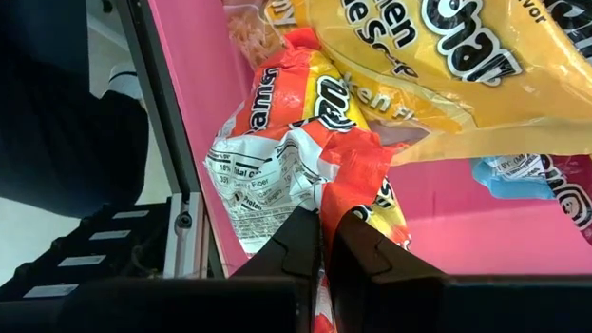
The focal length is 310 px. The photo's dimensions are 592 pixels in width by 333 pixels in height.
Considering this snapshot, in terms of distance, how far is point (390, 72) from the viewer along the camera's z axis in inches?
4.36

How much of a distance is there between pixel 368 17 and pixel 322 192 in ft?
0.196

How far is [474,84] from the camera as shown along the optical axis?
0.332 ft

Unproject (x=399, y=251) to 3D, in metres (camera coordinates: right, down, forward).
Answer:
(0.023, 0.019, 0.068)

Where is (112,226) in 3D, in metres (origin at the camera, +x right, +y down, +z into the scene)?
(-0.218, 0.072, 0.367)

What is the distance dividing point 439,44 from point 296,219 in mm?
71

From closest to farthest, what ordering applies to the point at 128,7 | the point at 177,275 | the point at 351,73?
the point at 351,73 < the point at 128,7 < the point at 177,275

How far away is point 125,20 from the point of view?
163 millimetres

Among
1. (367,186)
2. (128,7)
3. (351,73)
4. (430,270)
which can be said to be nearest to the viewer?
(430,270)

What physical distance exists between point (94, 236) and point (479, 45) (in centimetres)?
40.4

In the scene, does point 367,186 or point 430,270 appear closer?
point 430,270

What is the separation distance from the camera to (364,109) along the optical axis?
119 mm

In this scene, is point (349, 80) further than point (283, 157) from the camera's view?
Yes

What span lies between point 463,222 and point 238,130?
16.3 centimetres

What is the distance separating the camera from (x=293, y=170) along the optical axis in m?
0.094

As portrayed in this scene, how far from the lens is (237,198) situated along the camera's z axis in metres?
0.106

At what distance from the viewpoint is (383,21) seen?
10.0 centimetres

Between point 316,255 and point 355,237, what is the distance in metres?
0.011

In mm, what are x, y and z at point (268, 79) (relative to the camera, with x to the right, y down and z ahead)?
(-9, -30, 107)

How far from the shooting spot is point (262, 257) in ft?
0.216

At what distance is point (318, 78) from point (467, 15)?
0.049 metres

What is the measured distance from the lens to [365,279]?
6.1 cm

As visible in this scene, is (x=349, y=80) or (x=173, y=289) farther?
(x=349, y=80)
